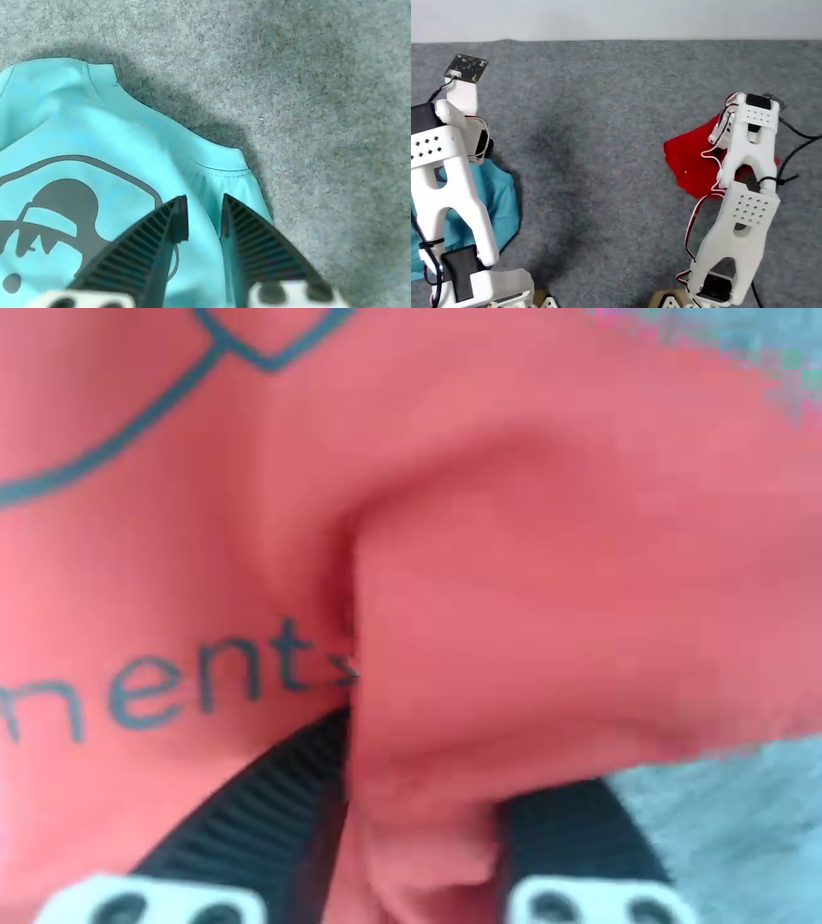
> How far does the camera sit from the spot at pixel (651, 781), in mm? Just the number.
123
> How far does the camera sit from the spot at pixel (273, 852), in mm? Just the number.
85
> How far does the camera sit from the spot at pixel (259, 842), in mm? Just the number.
87
